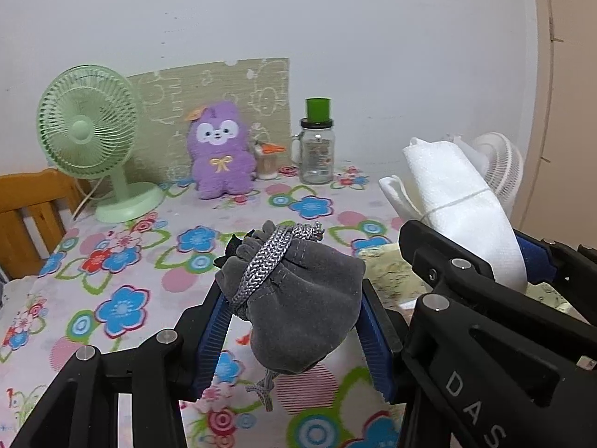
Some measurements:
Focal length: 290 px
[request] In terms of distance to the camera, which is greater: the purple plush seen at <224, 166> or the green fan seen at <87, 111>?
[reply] the purple plush
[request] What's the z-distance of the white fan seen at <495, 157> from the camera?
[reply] around 65.1 centimeters
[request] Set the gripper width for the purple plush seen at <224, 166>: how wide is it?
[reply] around 12.7 centimeters
